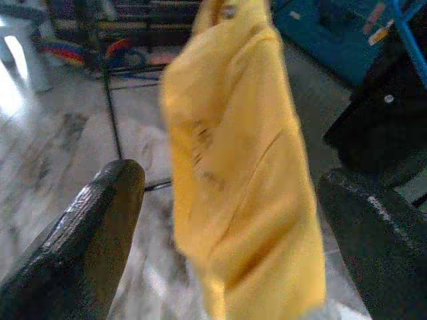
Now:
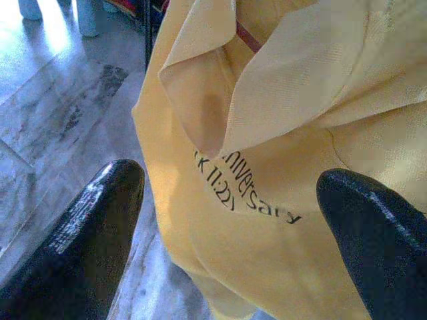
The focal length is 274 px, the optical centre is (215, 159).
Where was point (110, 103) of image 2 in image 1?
[77, 146]
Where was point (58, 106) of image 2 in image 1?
[25, 160]
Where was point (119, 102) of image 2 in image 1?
[84, 145]
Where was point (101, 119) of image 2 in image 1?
[71, 163]
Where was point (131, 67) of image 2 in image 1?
[89, 111]
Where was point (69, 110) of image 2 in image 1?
[38, 161]
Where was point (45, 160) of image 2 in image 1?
[24, 212]
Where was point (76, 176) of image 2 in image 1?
hidden
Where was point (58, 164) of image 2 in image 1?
[38, 212]
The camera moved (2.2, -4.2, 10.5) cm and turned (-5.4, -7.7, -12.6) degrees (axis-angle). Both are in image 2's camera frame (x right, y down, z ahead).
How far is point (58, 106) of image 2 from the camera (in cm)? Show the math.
Match in image 1: (25, 160)
Lens distortion: small
Corrected for the turn = (25, 160) rotated by (5.4, 7.7, 12.6) degrees = (80, 100)
Parallax in x = 80 - 58 = 22 px
Pixels from centre = 80 - 215 = -135 px
Depth = (focal length · move right - pixels from centre · move ahead) / parallax = (274 · 2.2 - (-135) · 10.5) / 22 = (602.8 - (-1417.5)) / 22 = 2020.3 / 22 = 91.8 cm
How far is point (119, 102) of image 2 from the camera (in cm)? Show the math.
Match in image 1: (84, 145)
Lens distortion: small
Corrected for the turn = (84, 145) rotated by (5.4, 7.7, 12.6) degrees = (134, 97)
Parallax in x = 134 - 119 = 15 px
Pixels from centre = 134 - 215 = -81 px
Depth = (focal length · move right - pixels from centre · move ahead) / parallax = (274 · 2.2 - (-81) · 10.5) / 15 = (602.8 - (-850.5)) / 15 = 1453.3 / 15 = 96.9 cm
